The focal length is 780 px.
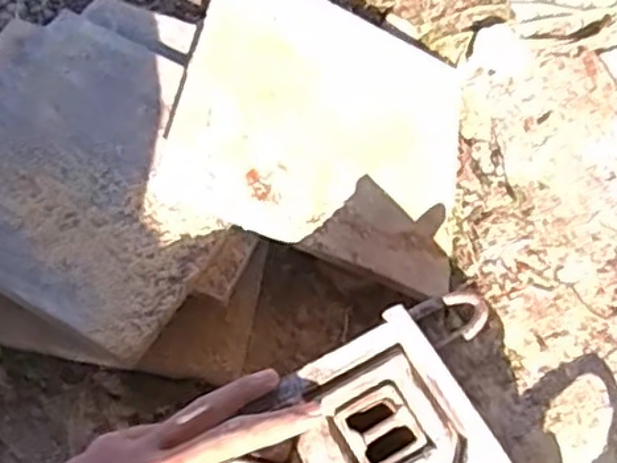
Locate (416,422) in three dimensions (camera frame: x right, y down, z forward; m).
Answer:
(0.064, 0.113, 0.467)

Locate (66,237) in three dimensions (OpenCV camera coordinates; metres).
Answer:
(-0.184, 0.005, 0.589)

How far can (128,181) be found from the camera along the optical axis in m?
0.615

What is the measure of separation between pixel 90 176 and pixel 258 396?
0.251m

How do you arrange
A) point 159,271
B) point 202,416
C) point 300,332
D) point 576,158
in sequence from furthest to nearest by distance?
point 576,158
point 300,332
point 159,271
point 202,416

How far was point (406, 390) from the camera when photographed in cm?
47.6

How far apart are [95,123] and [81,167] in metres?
0.047

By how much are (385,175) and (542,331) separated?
0.179 meters

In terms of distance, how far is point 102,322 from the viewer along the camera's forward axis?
0.558 m

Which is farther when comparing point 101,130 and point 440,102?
point 440,102

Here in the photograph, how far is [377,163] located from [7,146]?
0.997 ft

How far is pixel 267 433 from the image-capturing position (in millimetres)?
435

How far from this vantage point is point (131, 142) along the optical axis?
0.634m

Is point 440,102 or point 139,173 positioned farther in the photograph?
point 440,102

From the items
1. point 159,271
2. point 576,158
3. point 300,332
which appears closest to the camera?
point 159,271

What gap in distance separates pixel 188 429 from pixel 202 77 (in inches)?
11.62

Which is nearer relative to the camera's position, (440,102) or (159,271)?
(159,271)

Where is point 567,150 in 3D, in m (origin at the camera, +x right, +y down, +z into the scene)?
(0.237, -0.075, 0.732)

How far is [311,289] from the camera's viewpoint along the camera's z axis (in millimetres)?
658

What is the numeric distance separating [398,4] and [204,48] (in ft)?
0.851

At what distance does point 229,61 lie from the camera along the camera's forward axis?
63.1 cm

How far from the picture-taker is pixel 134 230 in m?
0.597

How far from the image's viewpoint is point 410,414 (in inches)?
18.46
